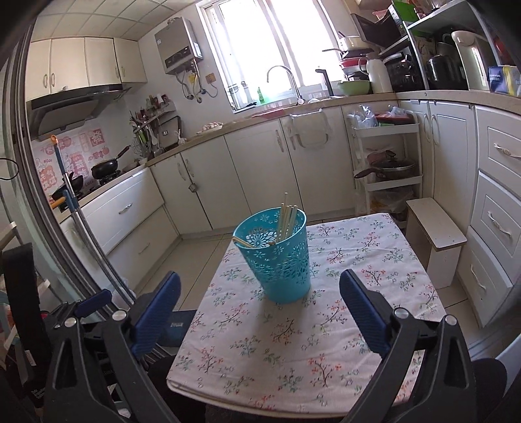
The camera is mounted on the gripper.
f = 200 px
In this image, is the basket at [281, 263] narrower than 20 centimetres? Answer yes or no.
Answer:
yes
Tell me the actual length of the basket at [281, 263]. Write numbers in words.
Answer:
nineteen centimetres
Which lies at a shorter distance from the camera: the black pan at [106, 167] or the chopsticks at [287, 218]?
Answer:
the chopsticks
